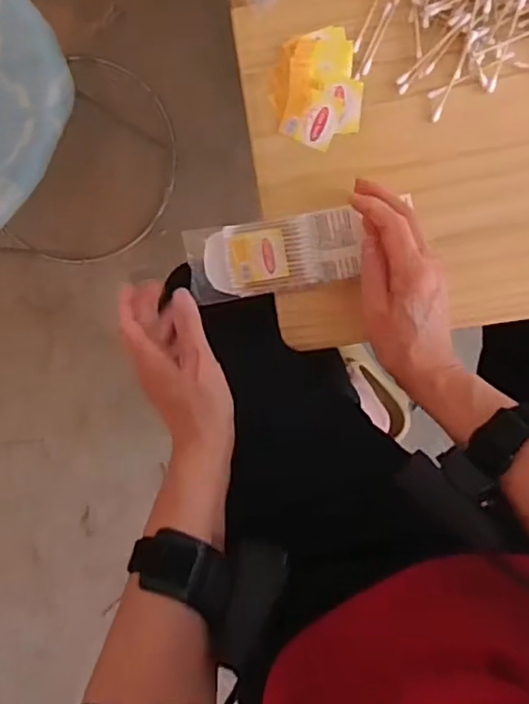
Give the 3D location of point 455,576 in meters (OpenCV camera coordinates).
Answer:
(0.124, 0.142, 0.434)

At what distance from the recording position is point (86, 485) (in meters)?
1.083

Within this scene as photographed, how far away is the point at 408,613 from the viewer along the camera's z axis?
432 mm

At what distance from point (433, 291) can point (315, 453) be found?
322mm

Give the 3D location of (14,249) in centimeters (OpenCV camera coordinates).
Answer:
(-42.0, -17.6, 102.0)

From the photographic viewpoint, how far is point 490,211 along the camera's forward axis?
1.592ft

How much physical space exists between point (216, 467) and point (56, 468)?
724mm

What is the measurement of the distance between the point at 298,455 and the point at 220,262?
0.281 metres

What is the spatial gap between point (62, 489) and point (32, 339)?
256 mm

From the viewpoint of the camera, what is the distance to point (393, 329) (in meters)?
0.428

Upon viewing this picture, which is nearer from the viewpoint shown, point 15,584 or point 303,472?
point 303,472

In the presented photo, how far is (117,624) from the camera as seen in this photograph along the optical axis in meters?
0.391

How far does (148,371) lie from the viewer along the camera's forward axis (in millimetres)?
456

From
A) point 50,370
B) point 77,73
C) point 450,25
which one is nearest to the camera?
point 450,25

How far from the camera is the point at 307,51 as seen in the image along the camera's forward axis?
1.546ft

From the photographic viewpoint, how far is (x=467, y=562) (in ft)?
1.431

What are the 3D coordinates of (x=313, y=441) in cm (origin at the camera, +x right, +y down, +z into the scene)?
(5.3, 9.3, 70.6)

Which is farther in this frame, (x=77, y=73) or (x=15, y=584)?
(x=15, y=584)

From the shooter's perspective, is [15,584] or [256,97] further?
[15,584]

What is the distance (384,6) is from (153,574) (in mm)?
444

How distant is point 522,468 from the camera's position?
38.0 cm

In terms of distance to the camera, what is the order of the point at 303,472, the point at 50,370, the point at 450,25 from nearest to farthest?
the point at 450,25 < the point at 303,472 < the point at 50,370

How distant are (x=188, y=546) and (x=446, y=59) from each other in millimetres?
398
